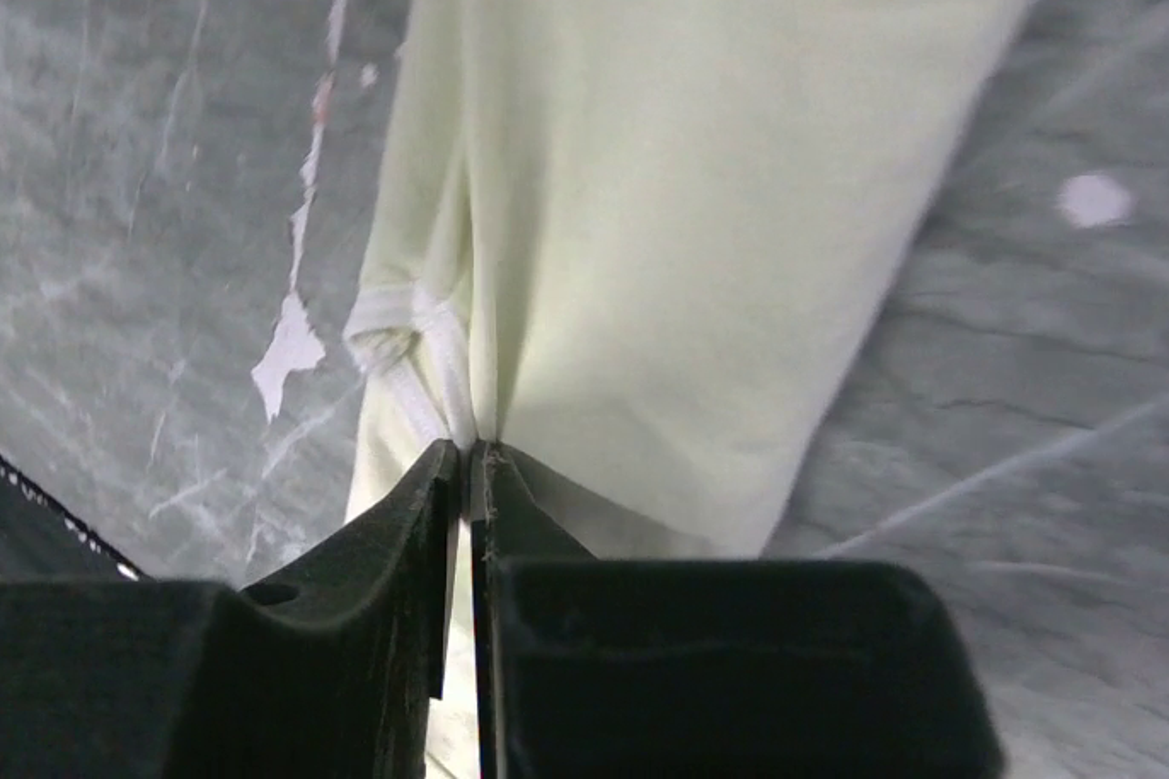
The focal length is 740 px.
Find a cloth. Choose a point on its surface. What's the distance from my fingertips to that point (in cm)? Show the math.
Where the fingertips would meet: at (468, 459), depth ≈ 14.9 cm
Cloth: at (677, 126), depth ≈ 10.5 cm
Ahead = object depth - fingertip depth = 10.5 - 14.9 = -4.4 cm
Right of the fingertips ≈ 3.1 cm
Down from the fingertips ≈ -5.3 cm
Straight-line distance = √(ahead² + right² + down²) = √((-4.4)² + 3.1² + (-5.3)²) = 7.6 cm
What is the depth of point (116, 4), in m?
0.157
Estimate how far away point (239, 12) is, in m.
0.143
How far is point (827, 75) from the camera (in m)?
0.095
